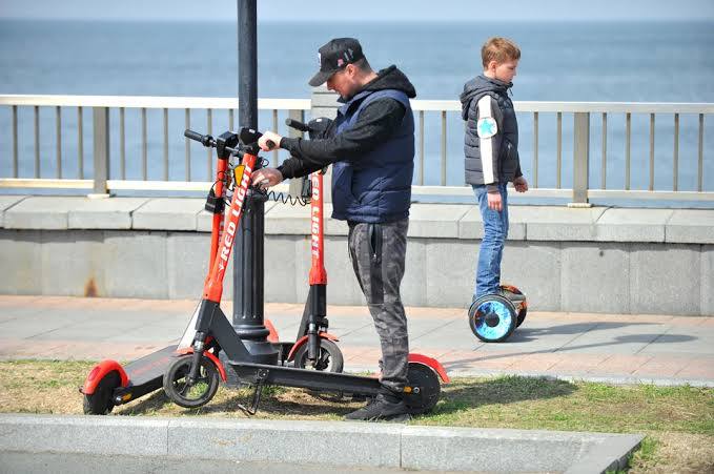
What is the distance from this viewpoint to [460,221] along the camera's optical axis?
22.0 m

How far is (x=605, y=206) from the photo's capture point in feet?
74.4

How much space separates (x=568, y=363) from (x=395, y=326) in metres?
3.60

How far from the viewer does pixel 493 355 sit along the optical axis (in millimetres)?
18609

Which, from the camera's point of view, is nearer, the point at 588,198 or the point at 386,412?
the point at 386,412

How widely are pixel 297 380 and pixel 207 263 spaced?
26.6ft

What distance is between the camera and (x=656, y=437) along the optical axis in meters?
13.7

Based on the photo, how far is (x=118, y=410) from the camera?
15.6 metres

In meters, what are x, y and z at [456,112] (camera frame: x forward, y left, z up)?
(23.12, -0.80, 0.99)

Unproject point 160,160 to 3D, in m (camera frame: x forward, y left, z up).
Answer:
(56.53, 3.83, 1.50)

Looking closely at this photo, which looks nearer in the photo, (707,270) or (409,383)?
(409,383)

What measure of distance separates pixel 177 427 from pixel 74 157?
3132 centimetres

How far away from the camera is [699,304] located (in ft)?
69.8

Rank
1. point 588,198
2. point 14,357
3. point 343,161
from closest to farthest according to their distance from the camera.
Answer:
1. point 343,161
2. point 14,357
3. point 588,198

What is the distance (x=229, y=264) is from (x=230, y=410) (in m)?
6.89

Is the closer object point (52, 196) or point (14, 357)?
point (14, 357)

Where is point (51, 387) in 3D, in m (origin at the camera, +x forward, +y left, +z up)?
(16.58, 1.75, -0.86)

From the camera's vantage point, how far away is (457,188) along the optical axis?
23.0 metres

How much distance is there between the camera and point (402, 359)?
1463 cm

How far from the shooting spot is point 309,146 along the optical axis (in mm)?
14406

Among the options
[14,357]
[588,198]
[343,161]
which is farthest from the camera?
[588,198]

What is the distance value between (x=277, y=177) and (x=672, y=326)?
6.56 meters

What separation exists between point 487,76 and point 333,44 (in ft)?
16.5
